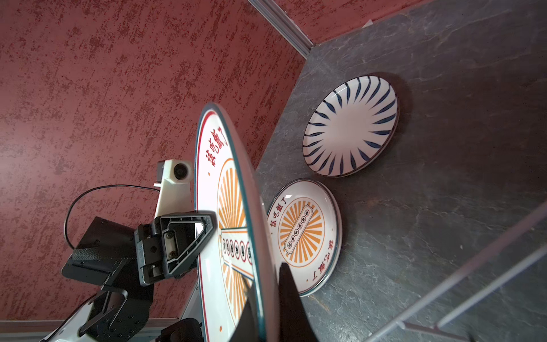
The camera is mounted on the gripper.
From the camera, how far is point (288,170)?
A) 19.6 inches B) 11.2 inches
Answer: A
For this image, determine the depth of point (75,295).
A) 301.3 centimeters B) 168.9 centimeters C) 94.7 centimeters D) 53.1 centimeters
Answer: D
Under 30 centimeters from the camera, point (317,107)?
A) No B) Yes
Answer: A
